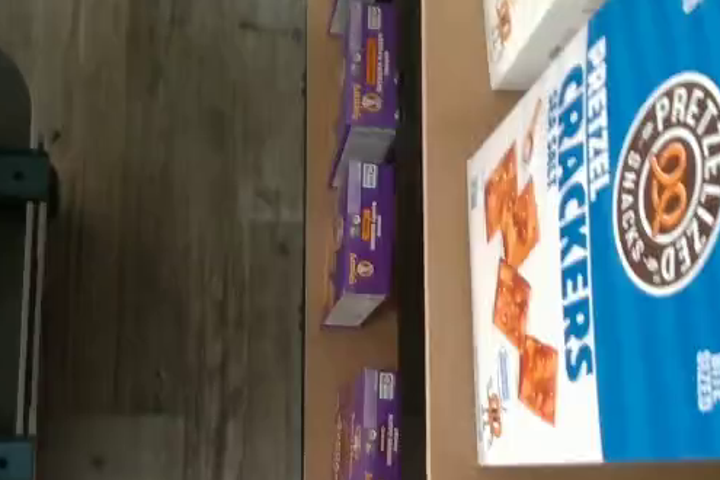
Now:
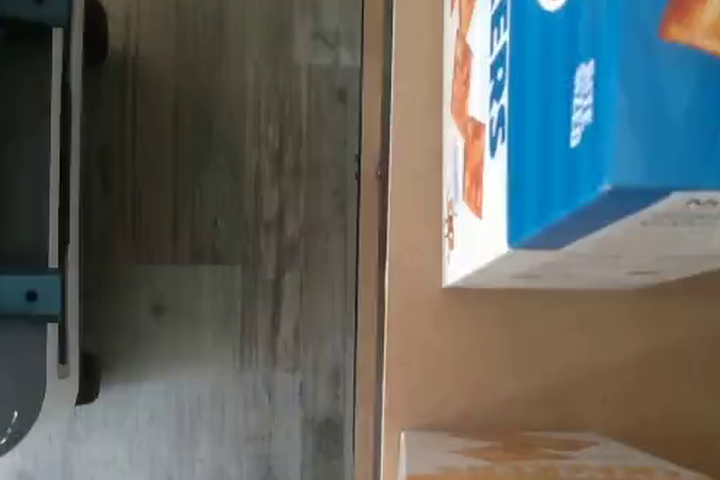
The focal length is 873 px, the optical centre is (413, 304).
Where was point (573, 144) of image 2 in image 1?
[703, 409]
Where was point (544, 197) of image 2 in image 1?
[661, 436]
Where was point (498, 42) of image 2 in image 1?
[574, 292]
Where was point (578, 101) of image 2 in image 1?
[704, 377]
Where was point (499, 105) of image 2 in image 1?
[581, 343]
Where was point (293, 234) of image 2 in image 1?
[236, 382]
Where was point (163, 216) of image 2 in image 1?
[105, 367]
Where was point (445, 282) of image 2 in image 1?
[482, 462]
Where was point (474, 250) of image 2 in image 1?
[539, 447]
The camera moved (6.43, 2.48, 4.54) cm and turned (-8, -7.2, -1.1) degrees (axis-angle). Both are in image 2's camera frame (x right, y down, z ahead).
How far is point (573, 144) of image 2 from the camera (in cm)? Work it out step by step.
Match in image 1: (703, 409)
Lens distortion: small
Without the rotation = (703, 409) rotated by (8, 7.2, 1.1) degrees = (827, 296)
Disparity in x = 827 - 573 = 254 px
Pixels from centre = 827 - 413 = 414 px
Depth = (focal length × move right - pixels from centre × move ahead) / disparity = (873 × 6.43 - 414 × 4.54) / 254 = (5613.39 - 1879.56) / 254 = 3733.83 / 254 = 14.7 cm
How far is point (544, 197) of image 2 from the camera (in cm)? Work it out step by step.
Match in image 1: (661, 436)
Lens distortion: small
Without the rotation = (661, 436) rotated by (8, 7.2, 1.1) degrees = (779, 322)
Disparity in x = 779 - 544 = 235 px
Pixels from centre = 779 - 413 = 366 px
Depth = (focal length × move right - pixels from centre × move ahead) / disparity = (873 × 6.43 - 366 × 4.54) / 235 = (5613.39 - 1661.64) / 235 = 3951.75 / 235 = 16.8 cm
